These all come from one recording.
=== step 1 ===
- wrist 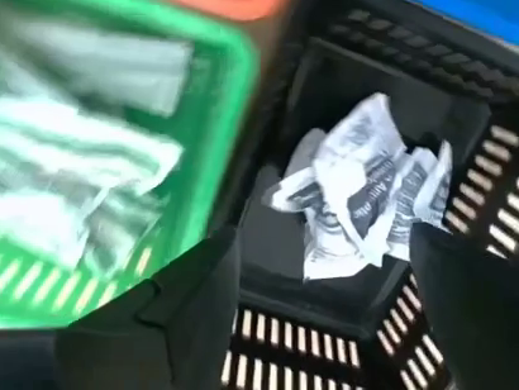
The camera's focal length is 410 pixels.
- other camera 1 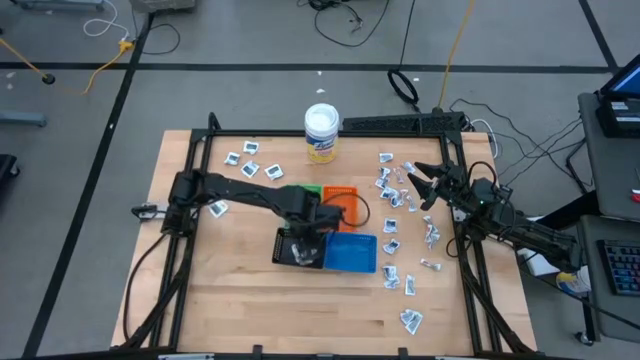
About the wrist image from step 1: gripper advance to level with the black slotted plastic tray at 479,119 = 7 centimetres
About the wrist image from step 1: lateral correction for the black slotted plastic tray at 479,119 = right
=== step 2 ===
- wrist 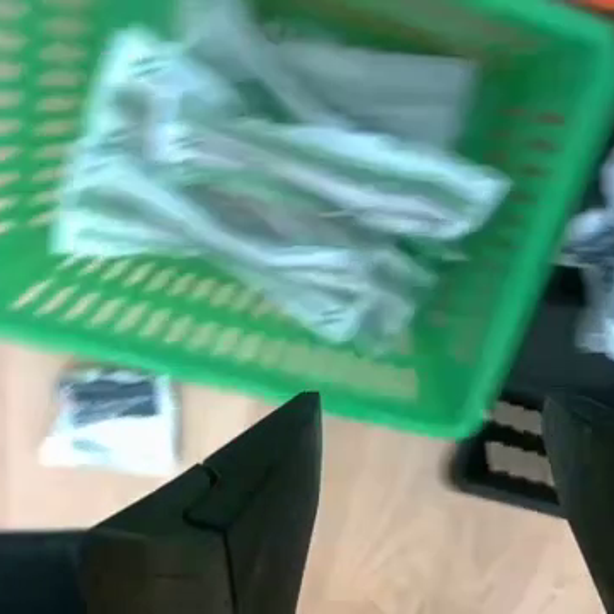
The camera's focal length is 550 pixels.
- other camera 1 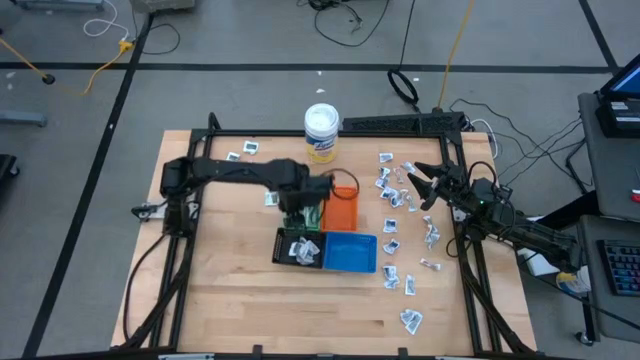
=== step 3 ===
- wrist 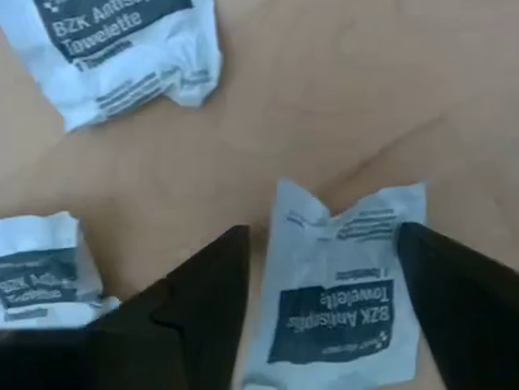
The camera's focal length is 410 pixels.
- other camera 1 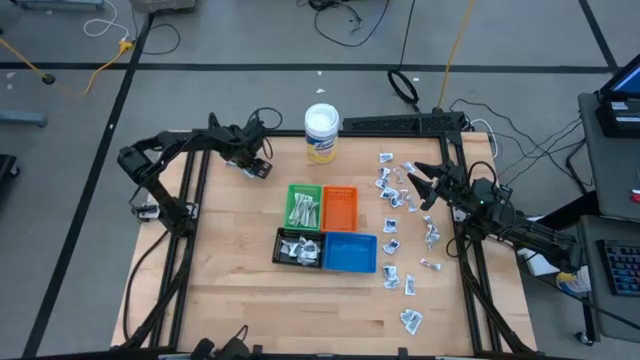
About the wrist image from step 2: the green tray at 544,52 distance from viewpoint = 13 centimetres
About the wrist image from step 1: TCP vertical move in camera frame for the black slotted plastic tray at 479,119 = up
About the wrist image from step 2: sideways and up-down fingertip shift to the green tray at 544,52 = right: 3 centimetres, then up: 7 centimetres
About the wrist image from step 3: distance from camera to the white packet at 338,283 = 10 centimetres
